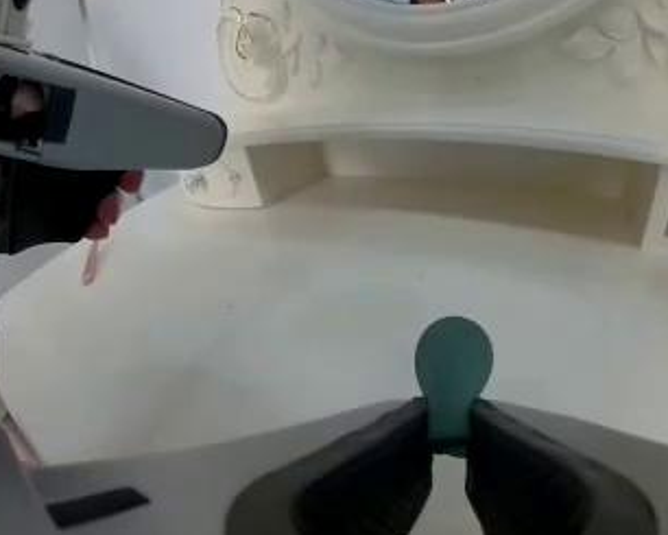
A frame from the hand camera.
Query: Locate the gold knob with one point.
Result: I can't spot any gold knob.
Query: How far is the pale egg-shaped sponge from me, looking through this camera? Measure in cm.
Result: This photo doesn't show any pale egg-shaped sponge.
Query: Check whether the distance from the camera to the teal-tipped stick exceeds 20 cm.
Result: No.
